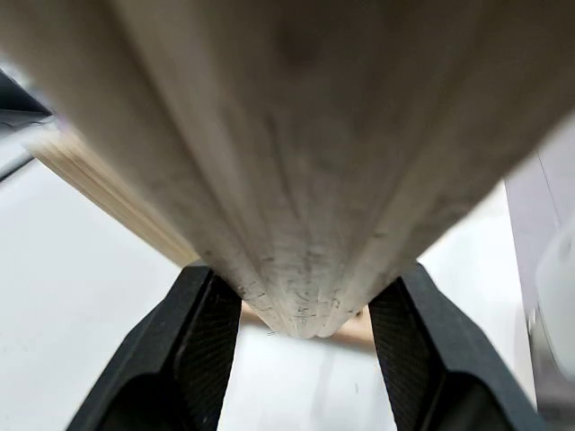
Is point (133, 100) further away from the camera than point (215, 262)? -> no
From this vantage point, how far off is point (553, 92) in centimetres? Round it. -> 3
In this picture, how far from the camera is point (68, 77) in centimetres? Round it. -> 3
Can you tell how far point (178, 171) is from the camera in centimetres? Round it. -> 4
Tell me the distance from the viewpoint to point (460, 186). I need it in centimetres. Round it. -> 4
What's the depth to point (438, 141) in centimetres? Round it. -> 4
